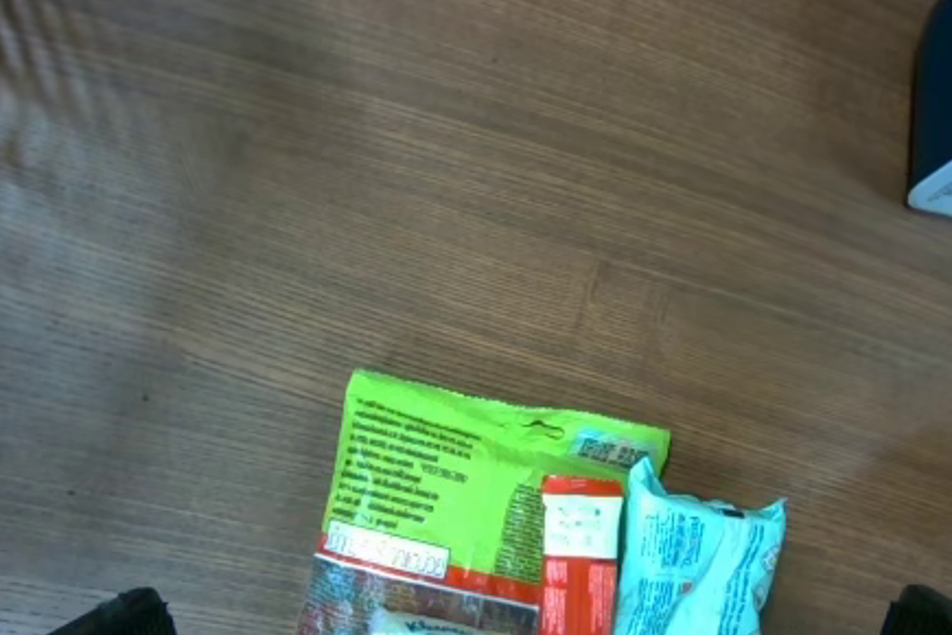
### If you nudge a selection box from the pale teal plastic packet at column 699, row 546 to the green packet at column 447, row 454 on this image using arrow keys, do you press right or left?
left

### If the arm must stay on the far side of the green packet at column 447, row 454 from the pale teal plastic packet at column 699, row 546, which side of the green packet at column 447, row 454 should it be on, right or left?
left

